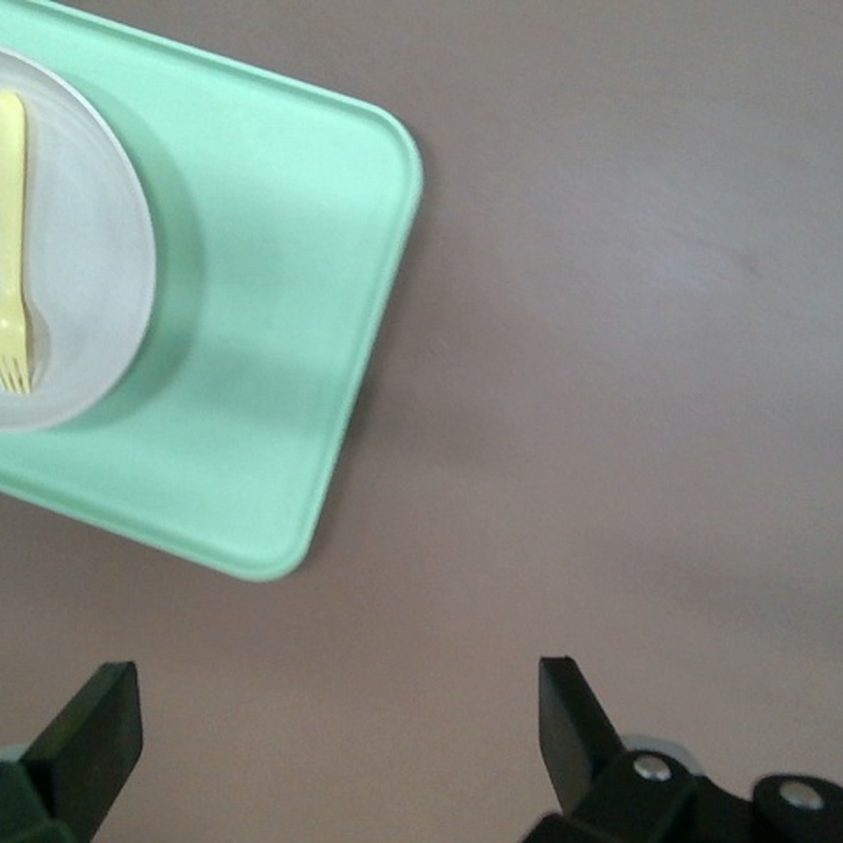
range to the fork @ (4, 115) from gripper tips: 32.8cm.
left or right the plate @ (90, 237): Left.
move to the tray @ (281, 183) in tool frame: Left 4.0cm, up 16.0cm and forward 19.9cm.
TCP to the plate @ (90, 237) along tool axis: 21.8cm.
